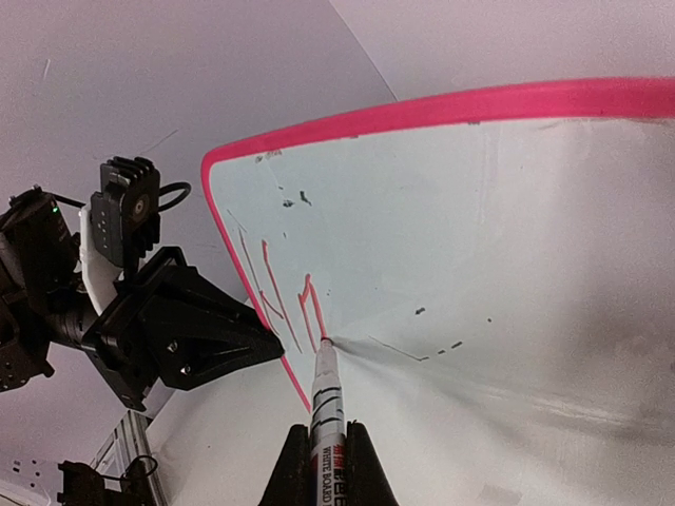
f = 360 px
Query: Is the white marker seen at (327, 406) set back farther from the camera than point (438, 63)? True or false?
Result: false
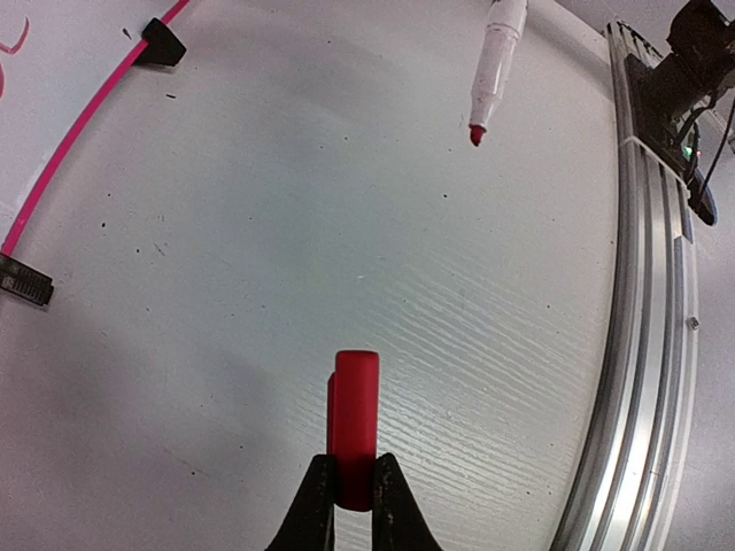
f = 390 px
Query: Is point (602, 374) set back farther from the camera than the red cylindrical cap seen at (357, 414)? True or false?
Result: true
